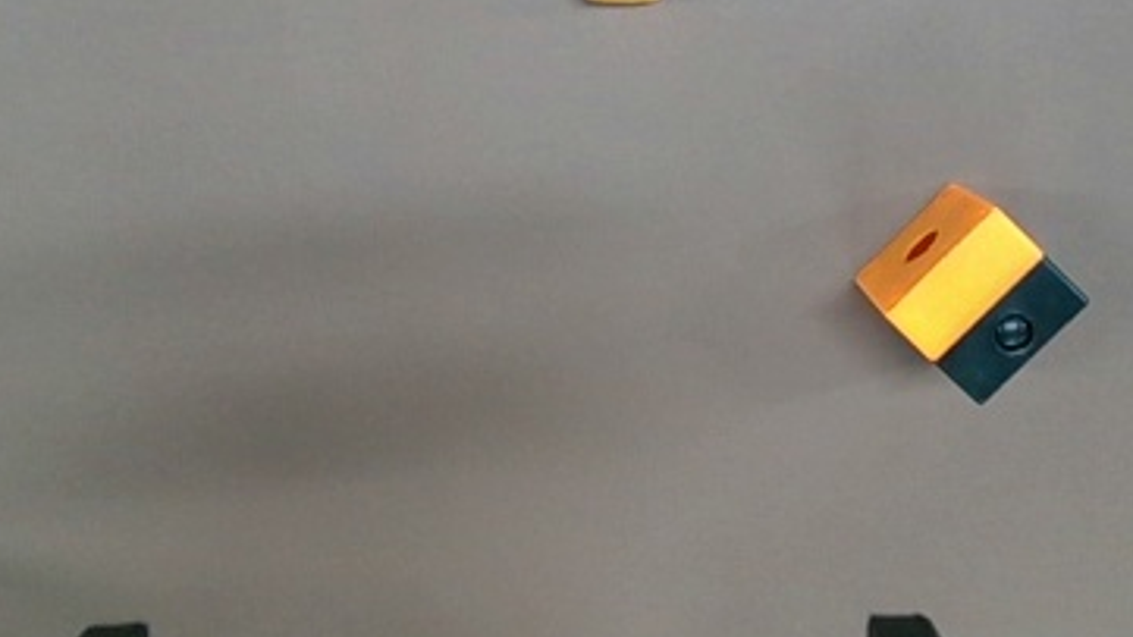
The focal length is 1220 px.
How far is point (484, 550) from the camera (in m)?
0.662
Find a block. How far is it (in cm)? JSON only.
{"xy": [971, 290], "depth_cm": 55.5}
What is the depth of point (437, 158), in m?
0.625
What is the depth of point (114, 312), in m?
0.641
